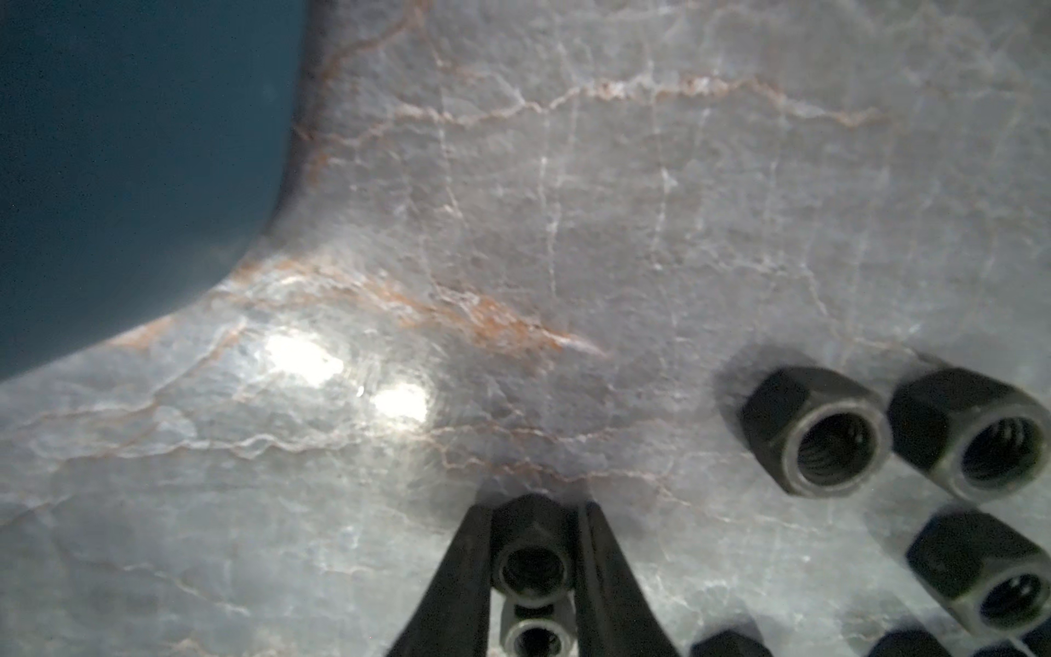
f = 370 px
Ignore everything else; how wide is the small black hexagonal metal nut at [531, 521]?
1.8 centimeters
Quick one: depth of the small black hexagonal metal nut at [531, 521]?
8.4 centimeters
